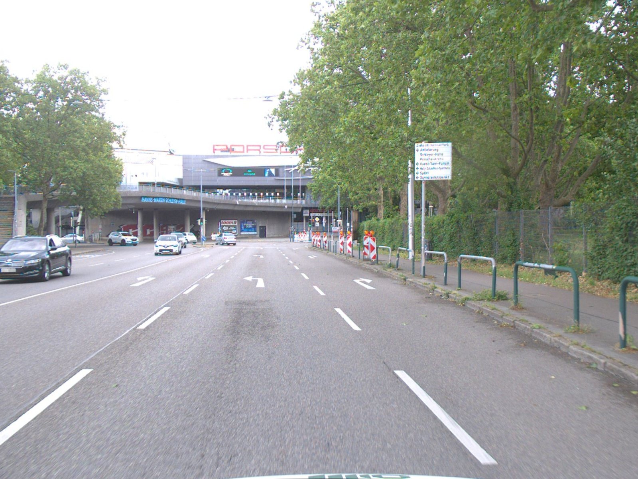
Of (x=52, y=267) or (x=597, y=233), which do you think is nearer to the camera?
(x=597, y=233)

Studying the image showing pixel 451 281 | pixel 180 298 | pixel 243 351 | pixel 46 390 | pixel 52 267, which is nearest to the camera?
pixel 46 390

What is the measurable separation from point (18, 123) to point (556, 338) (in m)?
59.7

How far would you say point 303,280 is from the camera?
21208 mm

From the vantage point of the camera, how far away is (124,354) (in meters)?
7.94

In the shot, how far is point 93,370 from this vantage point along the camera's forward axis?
709 centimetres

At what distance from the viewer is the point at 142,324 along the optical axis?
10558 millimetres

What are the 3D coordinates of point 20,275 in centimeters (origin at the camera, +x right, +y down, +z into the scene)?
(-976, 111, 2120)

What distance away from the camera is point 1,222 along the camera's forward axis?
176 ft

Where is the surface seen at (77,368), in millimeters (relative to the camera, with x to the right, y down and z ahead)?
(-2677, 1363, 7191)

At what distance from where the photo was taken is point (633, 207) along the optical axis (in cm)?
1556

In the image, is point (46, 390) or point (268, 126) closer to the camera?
point (46, 390)

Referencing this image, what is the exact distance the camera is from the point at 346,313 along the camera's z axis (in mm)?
12446

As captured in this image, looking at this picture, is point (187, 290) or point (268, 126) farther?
point (268, 126)

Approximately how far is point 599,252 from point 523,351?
975 cm

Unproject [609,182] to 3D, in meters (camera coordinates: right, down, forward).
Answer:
(7.67, -1.44, 16.93)

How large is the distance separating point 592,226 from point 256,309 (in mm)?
10351

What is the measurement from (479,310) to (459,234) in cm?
1742

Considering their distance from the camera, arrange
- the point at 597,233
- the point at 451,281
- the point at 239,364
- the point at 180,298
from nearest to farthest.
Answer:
the point at 239,364, the point at 180,298, the point at 597,233, the point at 451,281

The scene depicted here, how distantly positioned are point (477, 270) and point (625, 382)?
1720 centimetres

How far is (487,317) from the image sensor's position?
12.3 metres

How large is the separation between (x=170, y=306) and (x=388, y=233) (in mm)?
36261

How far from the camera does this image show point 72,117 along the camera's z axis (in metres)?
62.8
